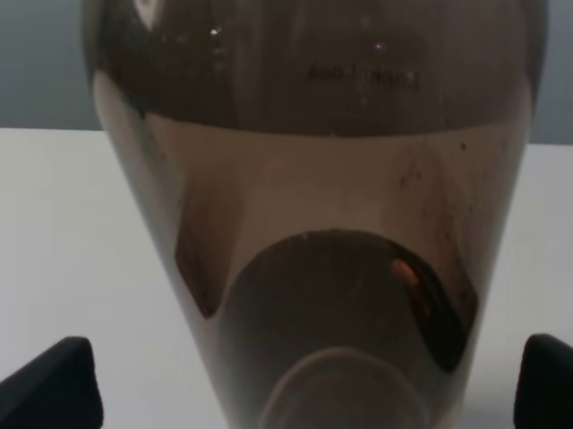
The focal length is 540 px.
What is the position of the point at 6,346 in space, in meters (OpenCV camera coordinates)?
(-0.142, 0.066, 0.277)

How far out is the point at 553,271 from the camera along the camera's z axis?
0.29 metres

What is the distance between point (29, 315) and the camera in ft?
0.96

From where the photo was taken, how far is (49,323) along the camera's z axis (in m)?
0.29

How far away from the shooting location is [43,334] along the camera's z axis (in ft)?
0.92

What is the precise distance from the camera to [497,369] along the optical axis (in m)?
0.25

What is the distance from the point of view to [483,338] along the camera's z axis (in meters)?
0.26

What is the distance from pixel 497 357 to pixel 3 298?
0.26 meters

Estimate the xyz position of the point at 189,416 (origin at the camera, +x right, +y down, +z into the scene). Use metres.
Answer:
(-0.043, 0.087, 0.238)

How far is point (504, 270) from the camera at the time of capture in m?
0.29

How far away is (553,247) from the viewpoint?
0.30 m

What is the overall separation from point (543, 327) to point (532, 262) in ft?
0.14

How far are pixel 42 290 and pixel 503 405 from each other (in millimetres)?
241

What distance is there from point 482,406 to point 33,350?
0.698 feet

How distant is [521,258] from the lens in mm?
294

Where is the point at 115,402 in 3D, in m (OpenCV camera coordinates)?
(-0.078, 0.084, 0.246)
